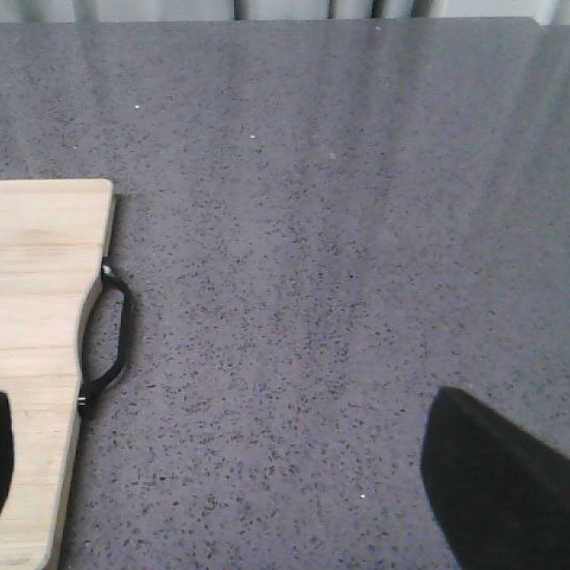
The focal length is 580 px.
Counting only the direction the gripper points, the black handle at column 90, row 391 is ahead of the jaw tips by 173 mm.
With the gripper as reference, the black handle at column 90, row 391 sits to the left.
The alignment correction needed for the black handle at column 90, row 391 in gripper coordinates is 72 mm left and 99 mm down.
